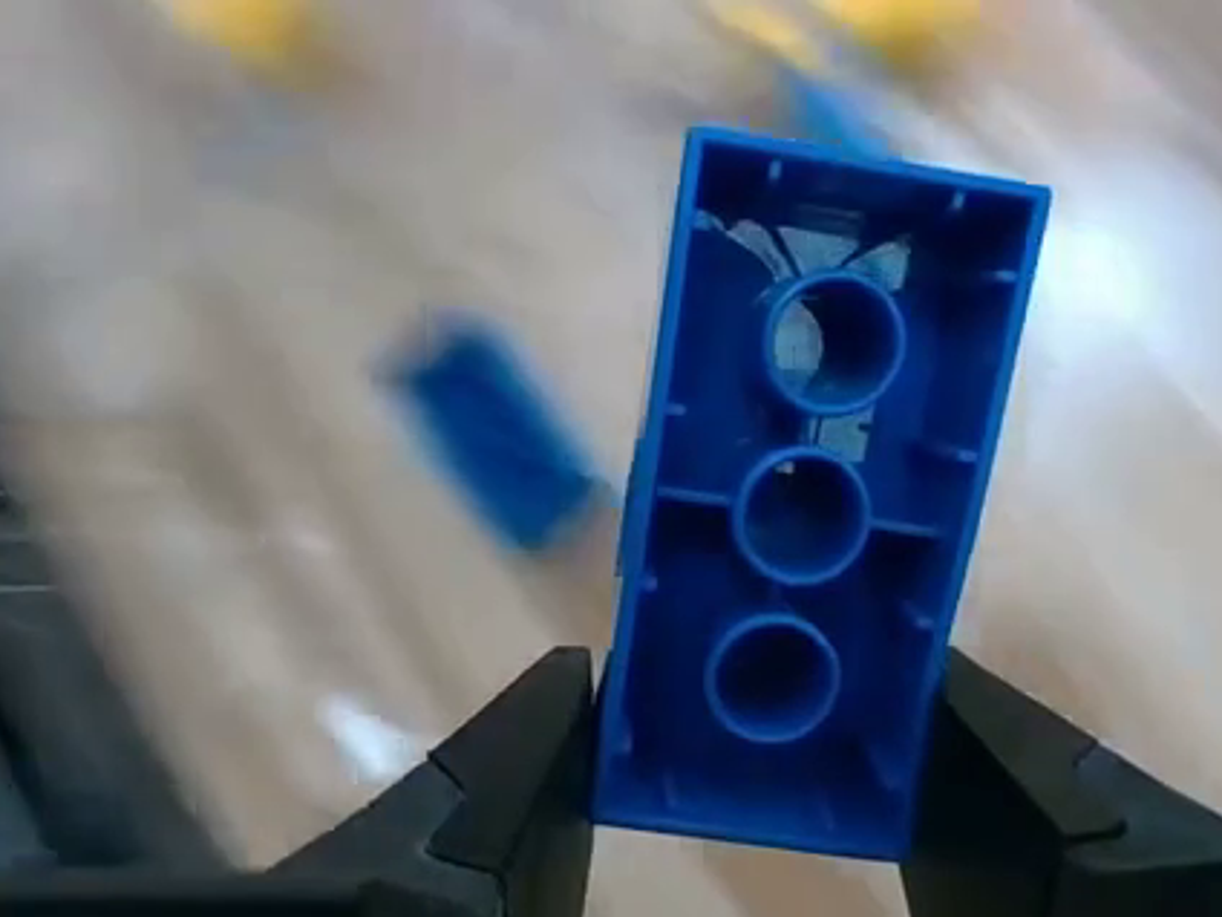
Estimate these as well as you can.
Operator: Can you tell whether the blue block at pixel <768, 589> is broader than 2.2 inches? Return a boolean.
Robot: false
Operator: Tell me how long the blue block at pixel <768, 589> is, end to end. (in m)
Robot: 0.058 meters
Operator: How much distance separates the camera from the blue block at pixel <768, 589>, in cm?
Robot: 8.3 centimeters
